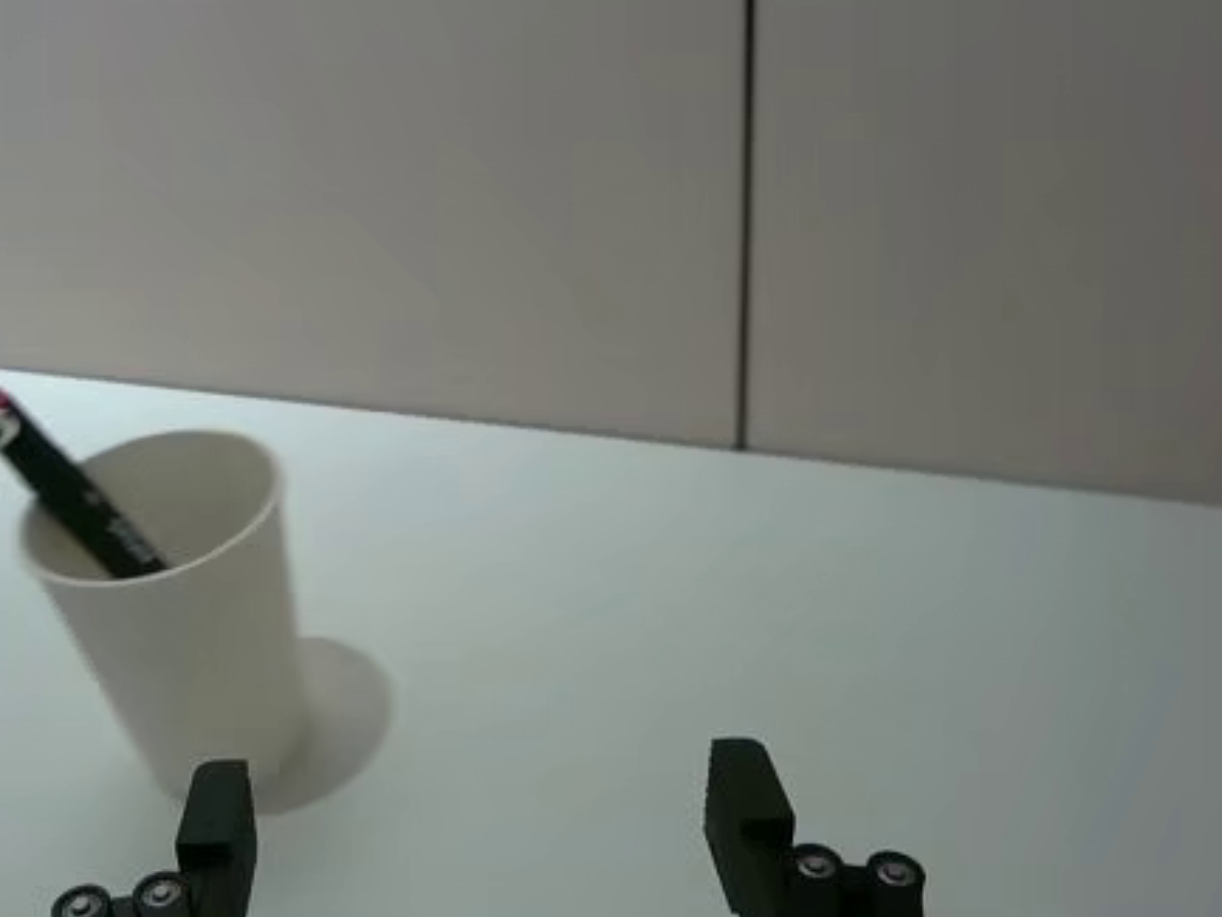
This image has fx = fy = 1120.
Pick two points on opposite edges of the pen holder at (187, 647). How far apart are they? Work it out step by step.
Actual size ≈ 13.0 cm
Opposite edges: (142, 438), (183, 794)
Apparent size = √((183 − 142)² + (794 − 438)²) = 358 px
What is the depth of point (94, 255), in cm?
63.8
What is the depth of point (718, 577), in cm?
48.2
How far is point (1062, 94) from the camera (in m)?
0.415
